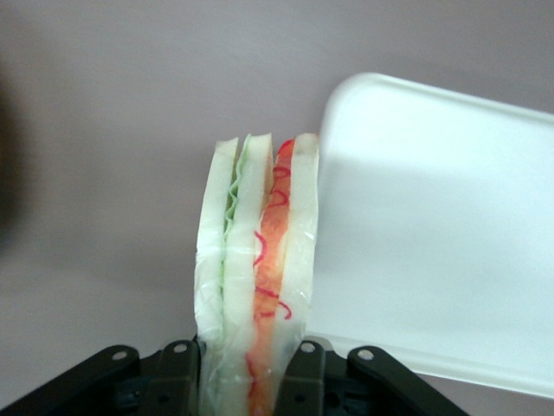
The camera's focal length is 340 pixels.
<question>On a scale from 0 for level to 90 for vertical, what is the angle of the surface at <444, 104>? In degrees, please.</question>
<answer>2 degrees.</answer>
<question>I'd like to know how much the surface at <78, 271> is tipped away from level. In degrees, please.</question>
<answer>0 degrees.</answer>
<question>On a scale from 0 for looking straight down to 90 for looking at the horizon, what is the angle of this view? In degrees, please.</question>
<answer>17 degrees.</answer>
